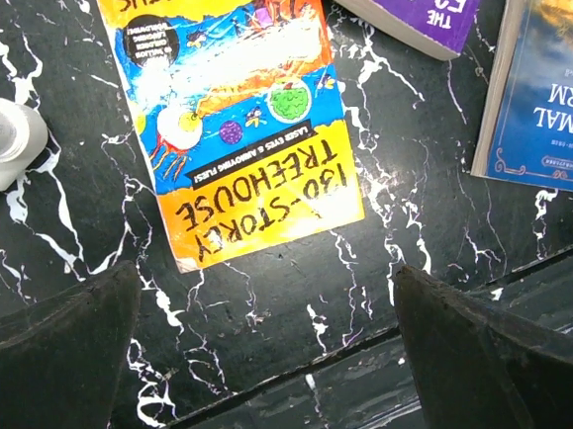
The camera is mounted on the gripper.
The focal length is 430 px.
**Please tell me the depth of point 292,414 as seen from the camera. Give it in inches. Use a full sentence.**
From the lens, point 292,414 is about 13.1 inches away.

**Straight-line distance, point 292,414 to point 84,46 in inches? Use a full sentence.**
The distance of point 292,414 from point 84,46 is about 11.8 inches.

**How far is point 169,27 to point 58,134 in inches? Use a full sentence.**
As the crow flies, point 169,27 to point 58,134 is 3.8 inches.

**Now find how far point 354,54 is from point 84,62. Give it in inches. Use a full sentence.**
The Euclidean distance from point 84,62 to point 354,54 measures 6.9 inches.

